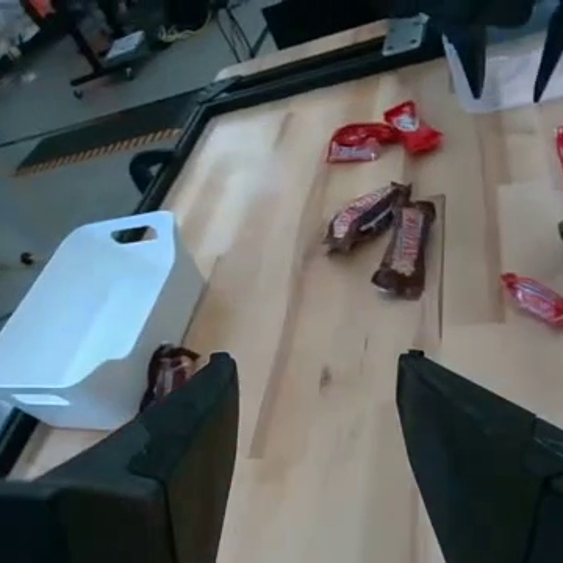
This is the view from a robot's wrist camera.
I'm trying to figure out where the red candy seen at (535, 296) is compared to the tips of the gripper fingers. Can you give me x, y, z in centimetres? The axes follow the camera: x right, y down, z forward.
(17.1, -1.2, 24.0)

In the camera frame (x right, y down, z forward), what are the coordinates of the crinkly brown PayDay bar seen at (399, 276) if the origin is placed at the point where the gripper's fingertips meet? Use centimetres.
(8.9, -2.7, 29.0)

